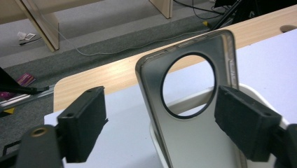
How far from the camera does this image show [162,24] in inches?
62.96

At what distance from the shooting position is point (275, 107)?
224 mm

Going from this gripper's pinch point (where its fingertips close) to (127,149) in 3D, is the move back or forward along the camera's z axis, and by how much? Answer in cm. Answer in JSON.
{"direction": "forward", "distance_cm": 9.0}

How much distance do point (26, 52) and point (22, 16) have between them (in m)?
0.424

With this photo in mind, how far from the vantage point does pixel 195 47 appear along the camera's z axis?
0.112 meters

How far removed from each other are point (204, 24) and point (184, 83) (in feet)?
4.937

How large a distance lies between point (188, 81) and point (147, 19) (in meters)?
1.587

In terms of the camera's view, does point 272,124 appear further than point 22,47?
No

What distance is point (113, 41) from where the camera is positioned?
148.5 centimetres

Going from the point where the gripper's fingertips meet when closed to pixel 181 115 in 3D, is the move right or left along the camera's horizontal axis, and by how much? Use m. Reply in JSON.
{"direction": "right", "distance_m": 0.019}

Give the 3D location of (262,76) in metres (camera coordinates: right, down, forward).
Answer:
(0.197, -0.013, 0.260)

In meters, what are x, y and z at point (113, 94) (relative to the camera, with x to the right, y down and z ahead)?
(-0.059, 0.018, 0.261)

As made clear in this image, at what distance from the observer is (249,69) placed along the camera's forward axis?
27.1cm

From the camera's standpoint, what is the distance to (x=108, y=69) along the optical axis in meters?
0.327

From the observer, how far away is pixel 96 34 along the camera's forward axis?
1590 mm

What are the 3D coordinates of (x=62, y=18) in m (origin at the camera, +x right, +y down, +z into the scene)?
(-1.076, -0.819, 1.879)

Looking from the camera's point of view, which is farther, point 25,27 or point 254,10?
point 25,27

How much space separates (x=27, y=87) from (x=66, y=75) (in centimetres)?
27.4

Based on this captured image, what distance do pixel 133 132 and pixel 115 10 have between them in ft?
6.514

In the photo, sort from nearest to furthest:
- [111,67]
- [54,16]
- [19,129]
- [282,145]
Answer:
[282,145] → [111,67] → [19,129] → [54,16]

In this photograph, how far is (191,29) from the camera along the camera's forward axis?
1.512 m

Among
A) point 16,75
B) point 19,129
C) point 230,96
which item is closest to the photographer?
point 230,96

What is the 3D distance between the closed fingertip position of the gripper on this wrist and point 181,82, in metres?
0.159

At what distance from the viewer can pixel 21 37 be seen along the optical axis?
167.2 cm

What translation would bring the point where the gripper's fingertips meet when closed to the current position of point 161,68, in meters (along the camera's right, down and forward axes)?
(-0.001, -0.018, -0.009)

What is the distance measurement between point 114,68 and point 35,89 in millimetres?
1099
